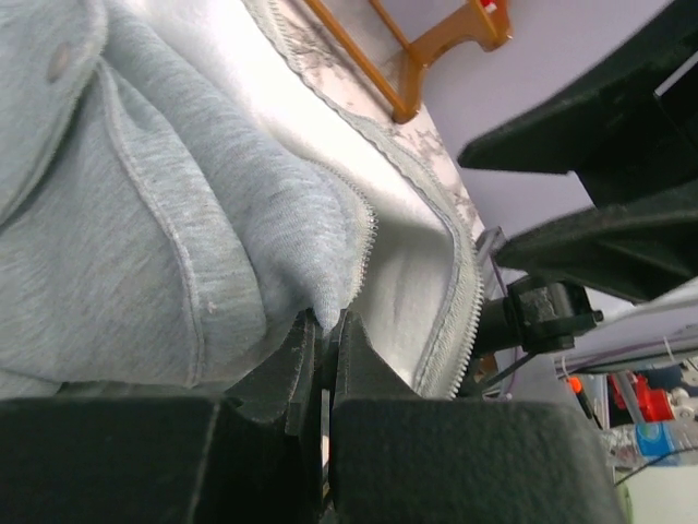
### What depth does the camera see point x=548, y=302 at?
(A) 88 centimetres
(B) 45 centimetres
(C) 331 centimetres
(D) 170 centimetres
(B)

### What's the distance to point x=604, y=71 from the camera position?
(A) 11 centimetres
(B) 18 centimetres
(B)

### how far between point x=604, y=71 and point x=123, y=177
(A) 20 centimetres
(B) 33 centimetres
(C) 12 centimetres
(A)

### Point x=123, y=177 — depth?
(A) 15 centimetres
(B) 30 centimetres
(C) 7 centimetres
(A)

